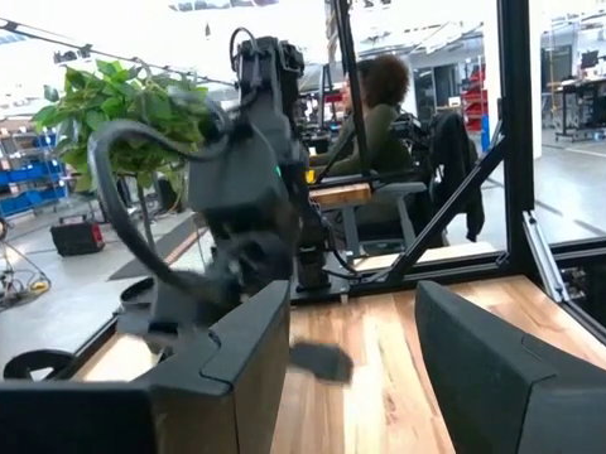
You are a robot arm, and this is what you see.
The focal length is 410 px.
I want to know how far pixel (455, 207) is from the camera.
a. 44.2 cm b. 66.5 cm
b. 66.5 cm
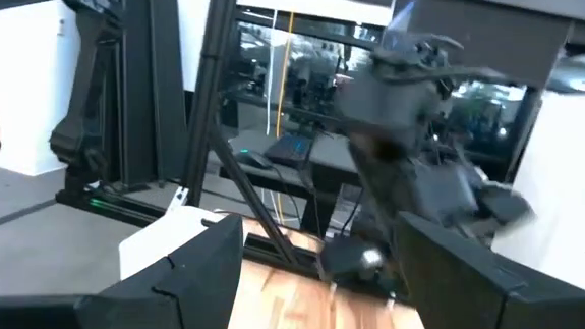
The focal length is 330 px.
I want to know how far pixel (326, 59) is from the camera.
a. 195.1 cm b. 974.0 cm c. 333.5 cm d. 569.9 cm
c. 333.5 cm
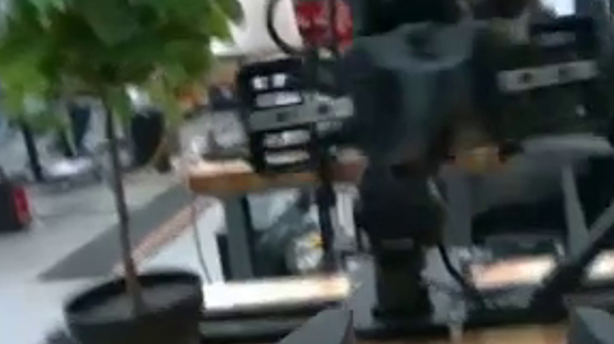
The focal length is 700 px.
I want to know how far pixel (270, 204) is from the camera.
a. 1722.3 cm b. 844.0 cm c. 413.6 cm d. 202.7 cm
d. 202.7 cm
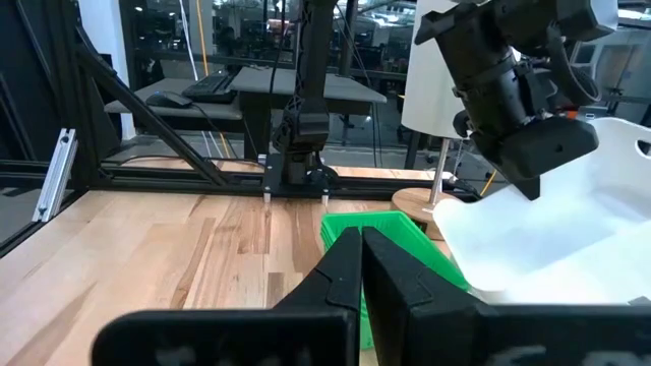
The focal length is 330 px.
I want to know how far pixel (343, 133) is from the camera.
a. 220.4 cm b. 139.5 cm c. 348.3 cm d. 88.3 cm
c. 348.3 cm
